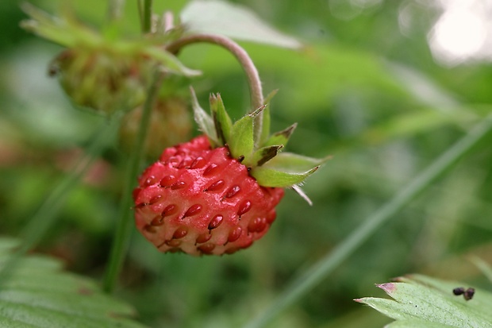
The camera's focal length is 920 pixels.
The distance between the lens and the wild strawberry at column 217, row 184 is 7.2 centimeters.
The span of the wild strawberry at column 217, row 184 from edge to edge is 1.2 centimeters.
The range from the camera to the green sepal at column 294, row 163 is 7.7 centimeters.
